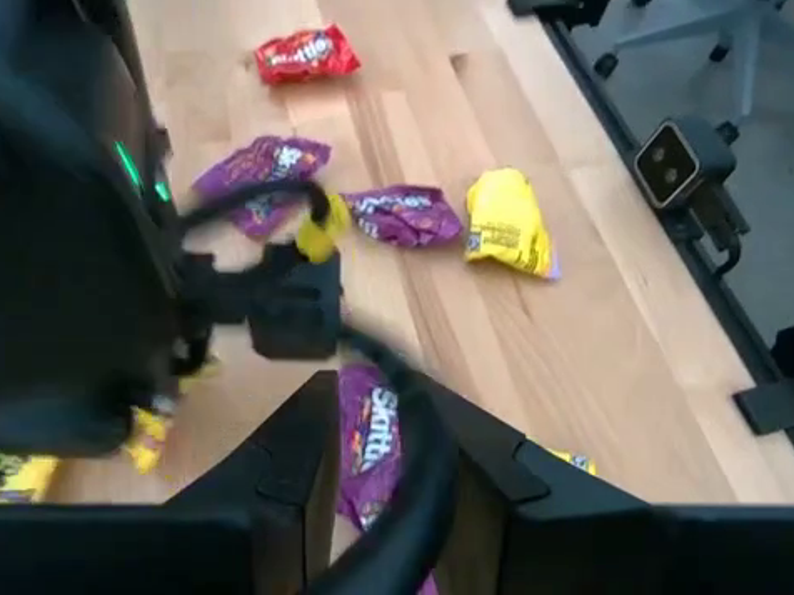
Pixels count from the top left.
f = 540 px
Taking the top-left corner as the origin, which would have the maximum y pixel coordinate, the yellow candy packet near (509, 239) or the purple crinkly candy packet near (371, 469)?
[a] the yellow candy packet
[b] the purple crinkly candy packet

b

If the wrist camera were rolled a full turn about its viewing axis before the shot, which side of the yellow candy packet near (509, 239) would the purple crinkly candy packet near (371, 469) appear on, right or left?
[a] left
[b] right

a

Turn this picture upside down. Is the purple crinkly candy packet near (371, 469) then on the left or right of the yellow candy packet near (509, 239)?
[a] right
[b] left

a

